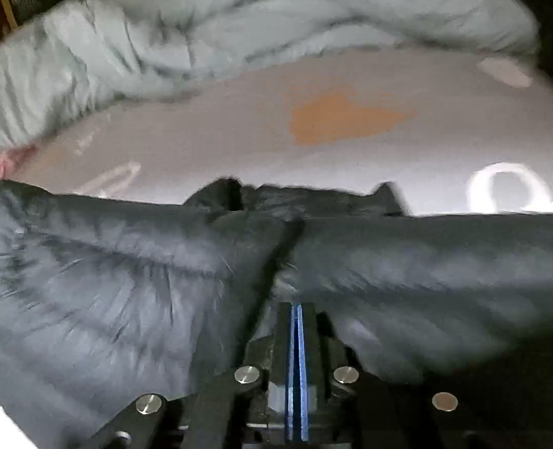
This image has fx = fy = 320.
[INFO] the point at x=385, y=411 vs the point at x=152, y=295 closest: the point at x=385, y=411
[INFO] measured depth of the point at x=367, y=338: 11.1 centimetres
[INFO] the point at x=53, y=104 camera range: 60.1 centimetres
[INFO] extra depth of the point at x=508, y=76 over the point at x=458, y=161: 10.5 centimetres
